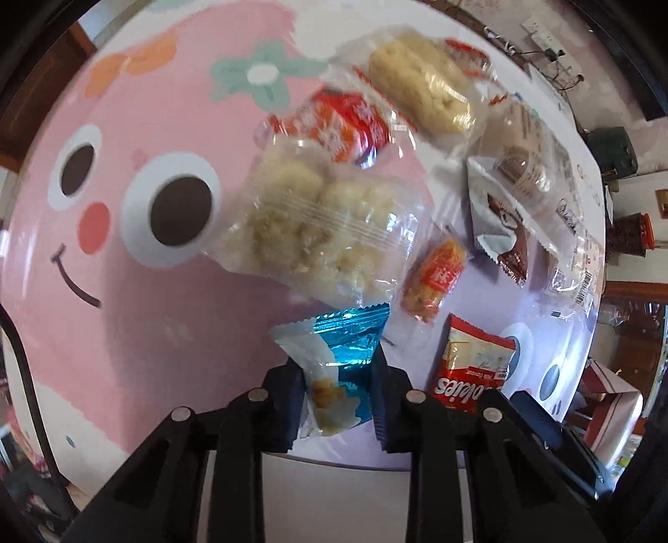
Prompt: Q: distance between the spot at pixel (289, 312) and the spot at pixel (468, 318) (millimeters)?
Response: 106

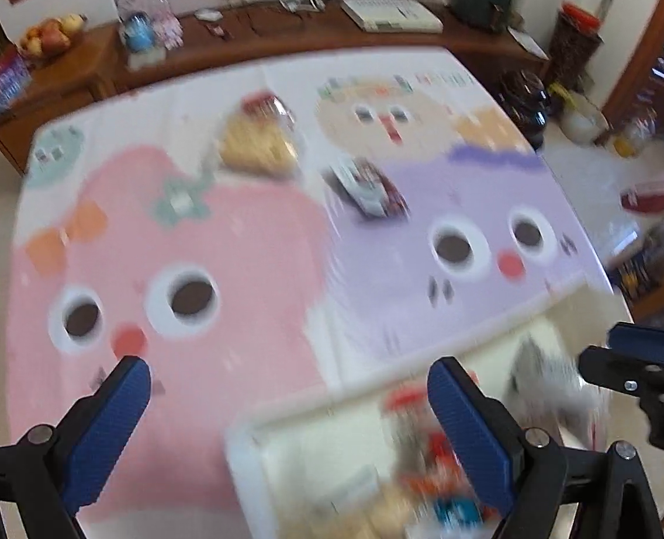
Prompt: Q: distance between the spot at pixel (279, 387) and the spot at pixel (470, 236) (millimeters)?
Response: 231

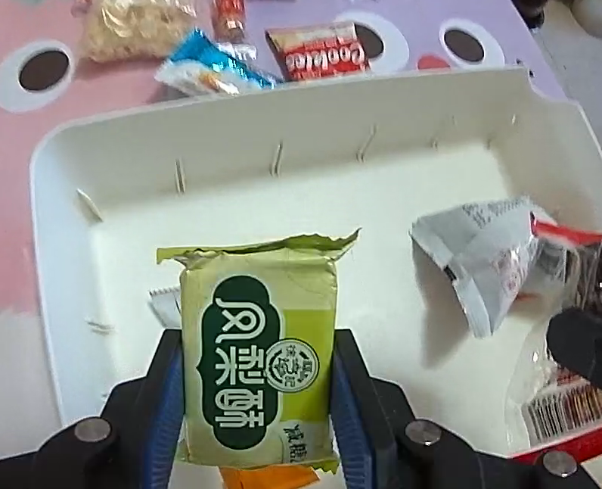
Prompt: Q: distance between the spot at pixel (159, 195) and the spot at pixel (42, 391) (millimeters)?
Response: 139

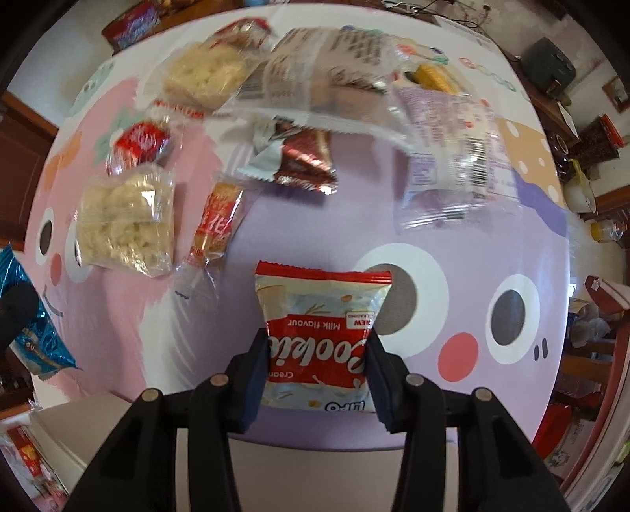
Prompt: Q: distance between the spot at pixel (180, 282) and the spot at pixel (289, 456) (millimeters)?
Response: 136

